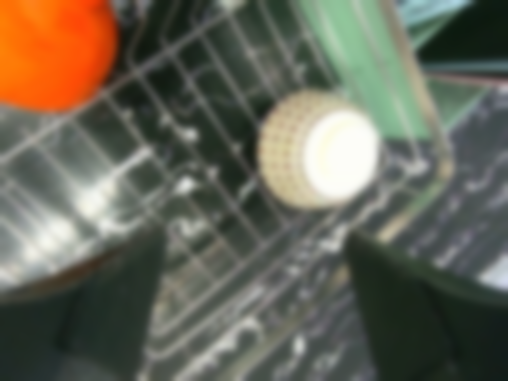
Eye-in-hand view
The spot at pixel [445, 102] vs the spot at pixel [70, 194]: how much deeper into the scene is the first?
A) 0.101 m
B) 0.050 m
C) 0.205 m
B
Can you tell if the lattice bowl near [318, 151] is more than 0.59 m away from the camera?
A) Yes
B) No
B
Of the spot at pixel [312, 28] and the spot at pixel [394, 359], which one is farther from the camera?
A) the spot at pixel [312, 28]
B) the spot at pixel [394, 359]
A
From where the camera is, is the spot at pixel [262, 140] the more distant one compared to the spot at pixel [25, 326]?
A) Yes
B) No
A
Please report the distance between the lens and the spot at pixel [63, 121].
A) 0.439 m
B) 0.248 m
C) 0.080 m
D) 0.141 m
B
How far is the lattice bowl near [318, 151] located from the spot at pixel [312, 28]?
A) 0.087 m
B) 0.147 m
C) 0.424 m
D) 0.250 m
B
